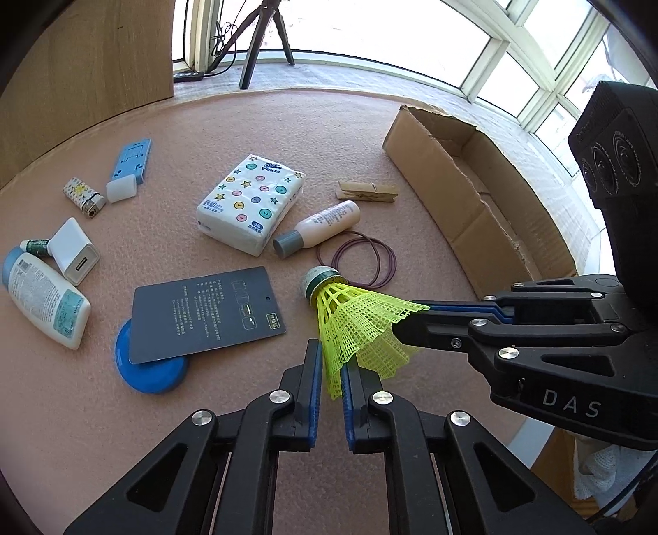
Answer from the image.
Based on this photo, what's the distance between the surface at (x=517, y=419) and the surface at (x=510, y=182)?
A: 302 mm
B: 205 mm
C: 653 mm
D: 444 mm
A
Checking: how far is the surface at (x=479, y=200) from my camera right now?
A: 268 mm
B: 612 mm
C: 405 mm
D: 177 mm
D
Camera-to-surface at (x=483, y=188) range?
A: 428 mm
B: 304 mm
B
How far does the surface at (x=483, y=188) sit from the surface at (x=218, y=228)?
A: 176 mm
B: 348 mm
B
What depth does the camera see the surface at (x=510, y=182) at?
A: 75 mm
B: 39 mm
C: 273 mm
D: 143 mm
C
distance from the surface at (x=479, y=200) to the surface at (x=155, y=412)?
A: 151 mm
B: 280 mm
B
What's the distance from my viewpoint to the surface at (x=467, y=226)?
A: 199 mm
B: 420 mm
A
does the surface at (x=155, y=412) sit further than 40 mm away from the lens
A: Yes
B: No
A
